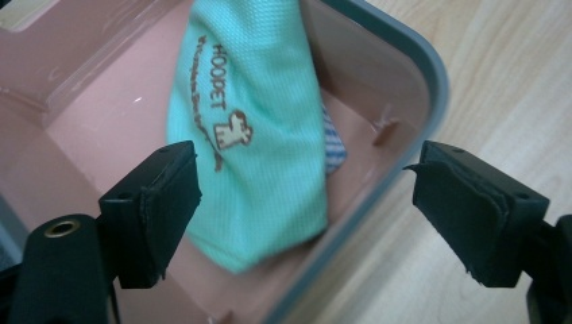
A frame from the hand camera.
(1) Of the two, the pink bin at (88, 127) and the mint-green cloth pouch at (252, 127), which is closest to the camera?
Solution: mint-green cloth pouch
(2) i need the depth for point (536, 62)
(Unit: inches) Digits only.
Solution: 8.6
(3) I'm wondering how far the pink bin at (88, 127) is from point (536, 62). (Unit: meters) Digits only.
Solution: 0.354
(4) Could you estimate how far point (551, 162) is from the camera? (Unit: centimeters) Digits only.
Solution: 19.7
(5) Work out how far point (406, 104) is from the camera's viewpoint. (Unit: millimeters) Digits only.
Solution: 163
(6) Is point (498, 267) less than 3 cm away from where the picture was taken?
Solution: No.
